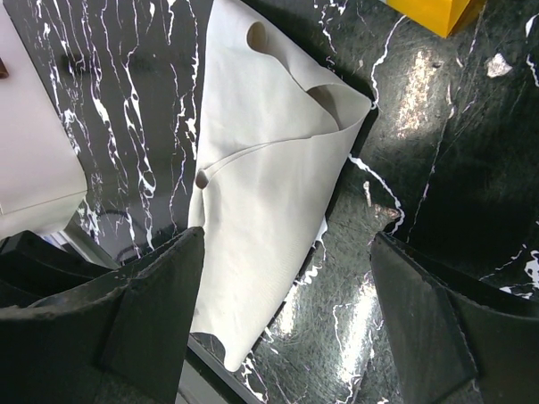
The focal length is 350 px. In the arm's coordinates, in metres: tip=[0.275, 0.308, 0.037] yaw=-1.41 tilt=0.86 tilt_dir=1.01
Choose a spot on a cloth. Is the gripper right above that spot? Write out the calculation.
Cloth: at (280, 119)
Where the gripper would land: (320, 220)
Offset right in the picture ≈ -0.021 m
Offset up in the picture ≈ 0.046 m
Picture right, in the arm's axes = (cos(yaw), sin(yaw)) = (cos(-1.41), sin(-1.41)) = (0.160, -0.987)
Picture up, in the arm's axes = (-sin(yaw), cos(yaw)) = (0.987, 0.160)
Move = offset right · picture right + offset up · picture up = -0.021 · (0.160, -0.987) + 0.046 · (0.987, 0.160) = (0.042, 0.028) m
New position = tip + move = (0.275, 0.308) + (0.042, 0.028) = (0.317, 0.336) m
Length of the move = √(0.042² + 0.028²) = 0.050 m
Lined up (within 0.02 m)? 0.050 ≥ 0.02, so no
